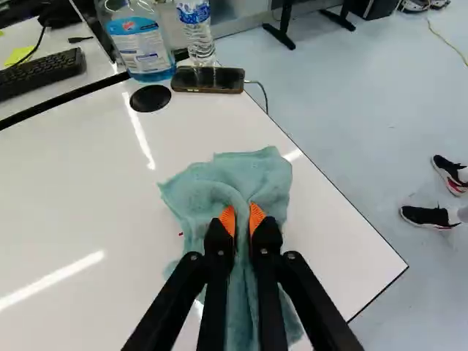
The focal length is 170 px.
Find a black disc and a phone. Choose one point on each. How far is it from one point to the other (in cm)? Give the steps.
Black disc: pixel (151, 98), depth ≈ 37.9 cm
Phone: pixel (194, 80), depth ≈ 39.3 cm
Difference across the image ≈ 10.1 cm
Depth difference = 39.3 - 37.9 = 1.4 cm
Straight-line distance = √(difference across the image² + depth difference²) = √(10.1² + 1.4²) = 10.2 cm
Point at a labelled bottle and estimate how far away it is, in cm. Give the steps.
Pixel: (130, 21)
Opposite edges: (114, 45), (163, 29)
Size in the image = √((163 - 114)² + (45 - 29)²) = 52 px
Actual size ≈ 10.2 cm
Distance from the camera = focal length · actual size / size in the image = 170 · 10.2 / 52 = 33.3 cm
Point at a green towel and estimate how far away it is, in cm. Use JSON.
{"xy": [238, 178], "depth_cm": 16.6}
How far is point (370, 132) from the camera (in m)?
1.362
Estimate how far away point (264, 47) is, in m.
1.911
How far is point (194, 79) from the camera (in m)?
0.394
